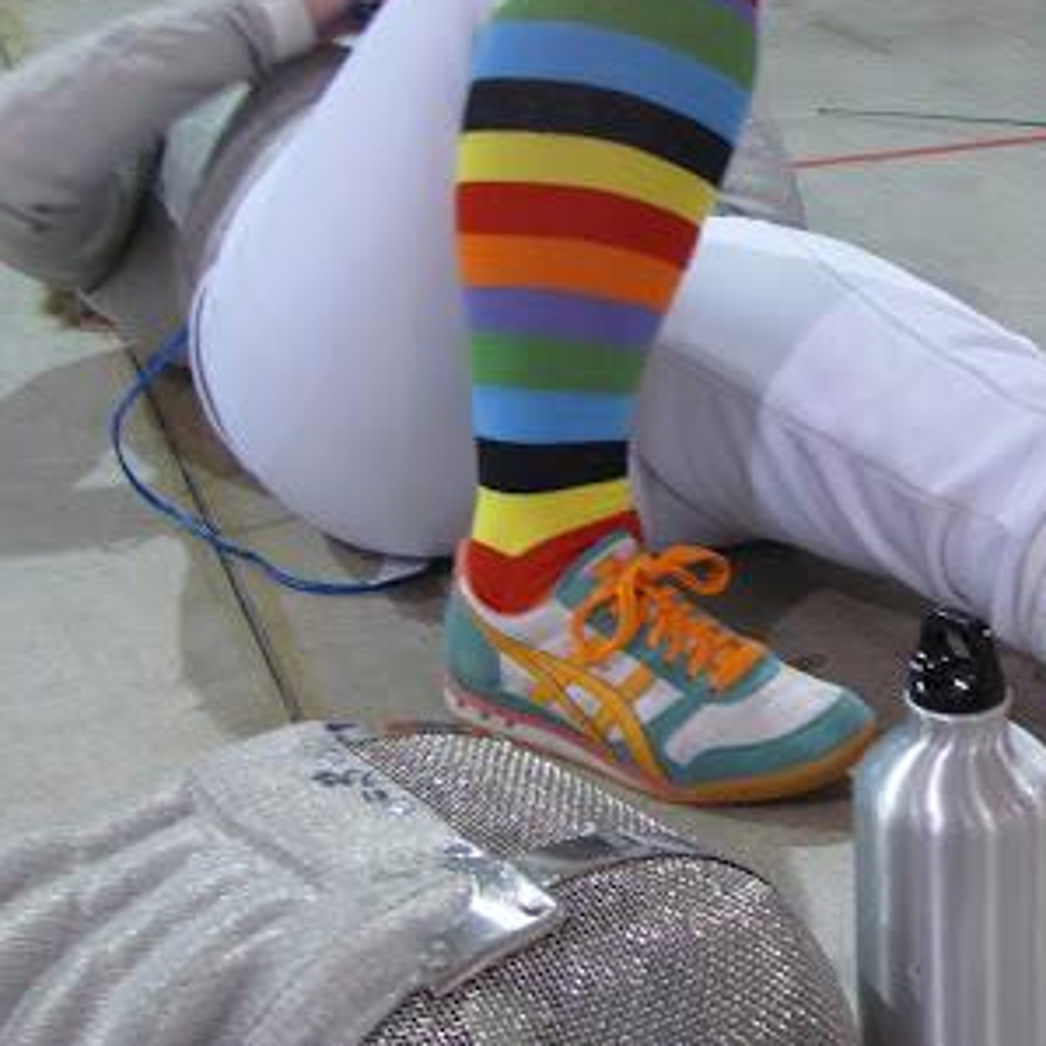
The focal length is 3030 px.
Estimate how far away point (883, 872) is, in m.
1.43
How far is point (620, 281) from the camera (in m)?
1.77
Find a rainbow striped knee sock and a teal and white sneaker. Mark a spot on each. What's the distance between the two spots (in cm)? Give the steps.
Rainbow striped knee sock: pixel (589, 232), depth ≈ 174.9 cm
Teal and white sneaker: pixel (648, 683), depth ≈ 179.0 cm
Gap in the image plane ≈ 26.6 cm
Depth gap = 179.0 - 174.9 = 4.1 cm
Straight-line distance = sqrt(gap in the image plane^2 + depth gap^2) = sqrt(26.6^2 + 4.1^2) = 26.9 cm
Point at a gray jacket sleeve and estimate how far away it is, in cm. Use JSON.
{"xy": [103, 124], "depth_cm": 207.4}
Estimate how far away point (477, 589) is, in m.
1.82
